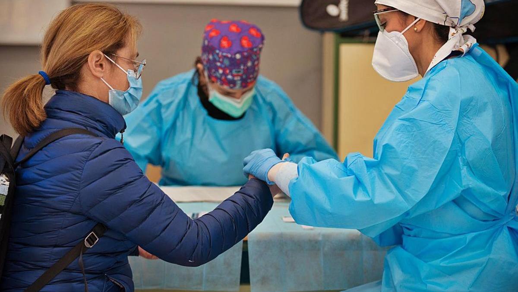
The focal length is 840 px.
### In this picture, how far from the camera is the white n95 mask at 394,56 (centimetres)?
212.7 cm.

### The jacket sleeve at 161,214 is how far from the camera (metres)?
It's 1.892 m away.

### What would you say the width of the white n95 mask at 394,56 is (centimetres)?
Approximately 9.7 cm.

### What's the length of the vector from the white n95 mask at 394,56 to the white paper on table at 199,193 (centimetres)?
It comes to 96.4 cm.

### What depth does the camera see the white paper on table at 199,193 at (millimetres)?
2828 mm, roughly.

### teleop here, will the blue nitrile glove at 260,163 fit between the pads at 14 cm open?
Yes.

